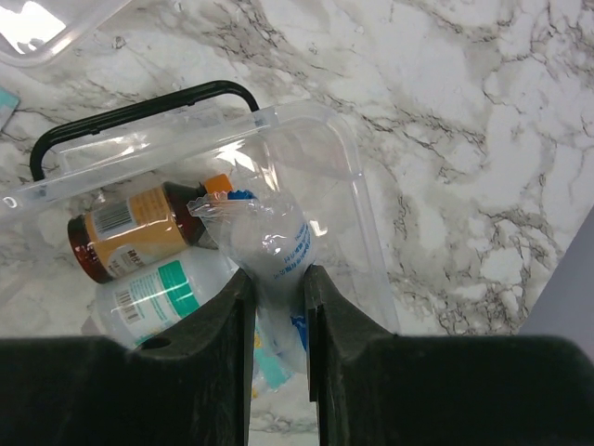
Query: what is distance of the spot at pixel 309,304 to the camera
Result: 0.099 meters
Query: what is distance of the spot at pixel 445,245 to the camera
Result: 0.342 meters
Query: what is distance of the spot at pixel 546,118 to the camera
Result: 0.348 meters
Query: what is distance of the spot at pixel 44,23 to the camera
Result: 0.215 meters
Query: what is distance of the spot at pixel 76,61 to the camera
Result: 0.223 meters
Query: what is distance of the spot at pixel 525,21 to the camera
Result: 0.317 meters
